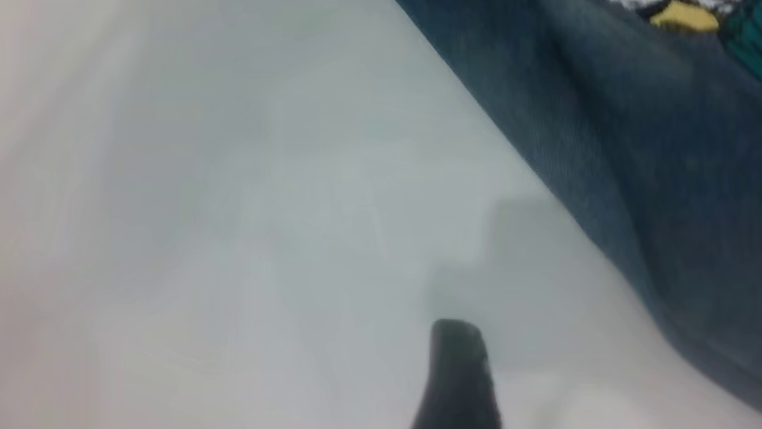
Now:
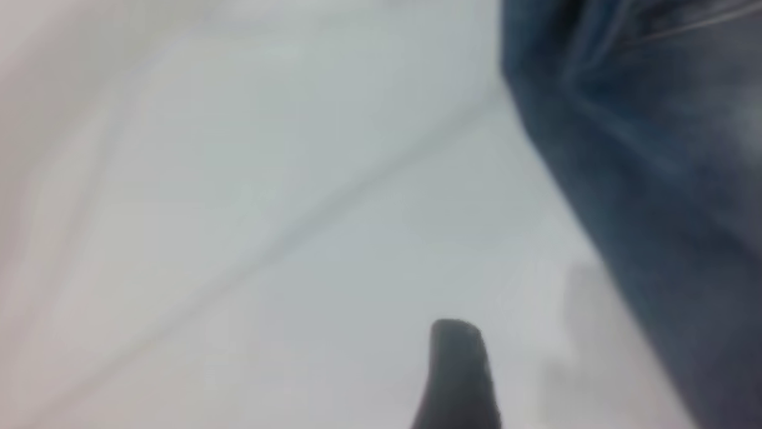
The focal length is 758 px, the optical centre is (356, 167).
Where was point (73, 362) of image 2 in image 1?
out of view
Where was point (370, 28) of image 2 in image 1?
out of view
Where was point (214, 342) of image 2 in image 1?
out of view
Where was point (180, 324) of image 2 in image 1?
out of view
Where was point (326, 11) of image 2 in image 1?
out of view
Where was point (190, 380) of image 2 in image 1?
out of view
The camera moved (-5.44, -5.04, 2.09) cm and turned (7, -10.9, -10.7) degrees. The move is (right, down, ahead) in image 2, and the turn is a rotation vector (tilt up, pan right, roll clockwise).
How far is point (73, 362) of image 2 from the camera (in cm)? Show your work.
Same point in image 1: out of view, so can't triangulate
Depth ~ 34.4 cm
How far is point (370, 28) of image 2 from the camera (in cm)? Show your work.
Same point in image 1: out of view, so can't triangulate
Depth ~ 29.7 cm
